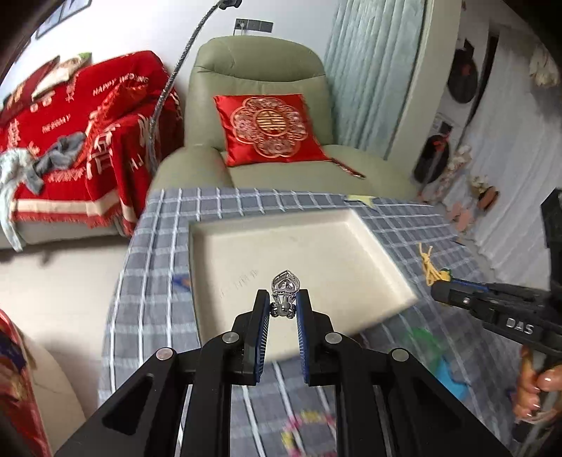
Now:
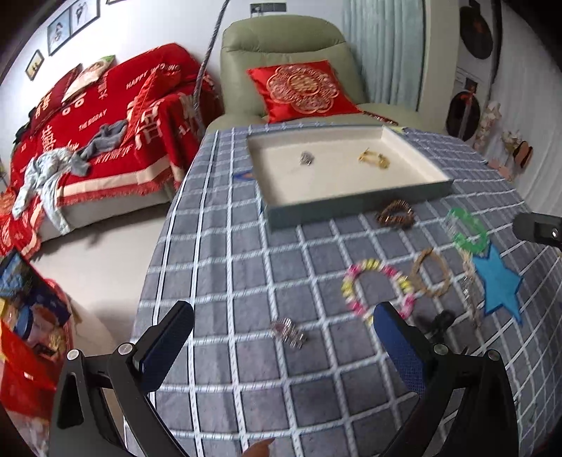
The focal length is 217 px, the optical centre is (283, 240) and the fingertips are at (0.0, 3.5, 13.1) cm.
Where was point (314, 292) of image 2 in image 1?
[258, 446]
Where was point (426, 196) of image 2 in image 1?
[386, 319]
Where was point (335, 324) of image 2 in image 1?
out of view
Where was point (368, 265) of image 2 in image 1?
[309, 419]
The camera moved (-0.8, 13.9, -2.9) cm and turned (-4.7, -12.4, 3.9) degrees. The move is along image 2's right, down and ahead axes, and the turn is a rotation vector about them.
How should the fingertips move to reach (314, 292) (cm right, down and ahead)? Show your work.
Match in image 1: (258, 446)
Lens distortion: too large to triangulate
Depth ≈ 18.9 cm
Right of the camera ≈ 2.7 cm
Down from the camera ≈ 4.7 cm
From the fingertips = (right, down, depth) − fingertips = (2.7, 4.7, 18.9) − (0.0, 3.5, 13.1) = (2.7, 1.2, 5.8) cm
Between the fingers? no
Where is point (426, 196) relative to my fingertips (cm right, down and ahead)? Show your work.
Match in image 1: (386, 319)
Lens distortion: too large to triangulate
Depth ≈ 25.7 cm
Right of the camera ≈ 20.5 cm
Down from the camera ≈ -6.2 cm
From the fingertips = (right, down, depth) − fingertips = (20.5, -6.2, 25.7) − (0.0, 3.5, 13.1) = (20.5, -9.7, 12.6) cm
Between the fingers? no
